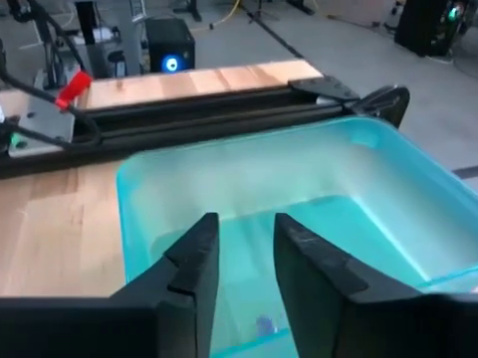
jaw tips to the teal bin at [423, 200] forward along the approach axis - 3.7 inches
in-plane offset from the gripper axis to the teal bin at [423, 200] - right 4.7 inches and down 1.2 inches
